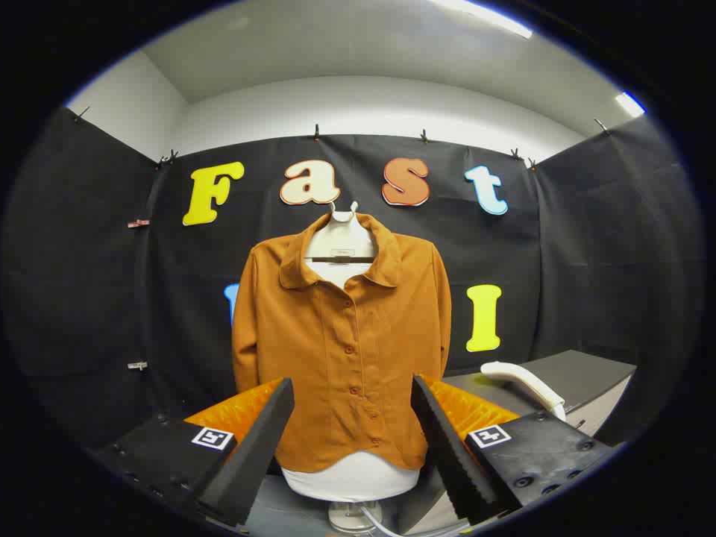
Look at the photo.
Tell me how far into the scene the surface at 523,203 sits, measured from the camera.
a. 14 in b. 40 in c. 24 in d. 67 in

b.

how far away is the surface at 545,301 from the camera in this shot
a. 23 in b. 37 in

b.

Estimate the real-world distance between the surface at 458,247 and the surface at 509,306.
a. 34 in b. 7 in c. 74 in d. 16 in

d.

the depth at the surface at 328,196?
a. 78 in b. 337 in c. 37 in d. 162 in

c.

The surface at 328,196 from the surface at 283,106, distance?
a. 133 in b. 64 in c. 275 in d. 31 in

d.

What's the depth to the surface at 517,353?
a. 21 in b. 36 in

b.

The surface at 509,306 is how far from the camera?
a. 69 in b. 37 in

b.

